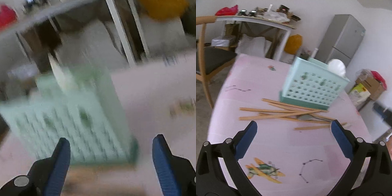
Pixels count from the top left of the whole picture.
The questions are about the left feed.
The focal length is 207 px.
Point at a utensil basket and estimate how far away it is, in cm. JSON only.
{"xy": [72, 125], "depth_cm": 26.6}
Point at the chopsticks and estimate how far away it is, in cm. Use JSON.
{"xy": [109, 192], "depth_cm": 26.6}
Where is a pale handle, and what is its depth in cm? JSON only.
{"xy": [60, 73], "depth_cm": 25.3}
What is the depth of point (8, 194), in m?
0.067
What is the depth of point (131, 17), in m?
1.643
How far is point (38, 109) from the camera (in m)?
0.266
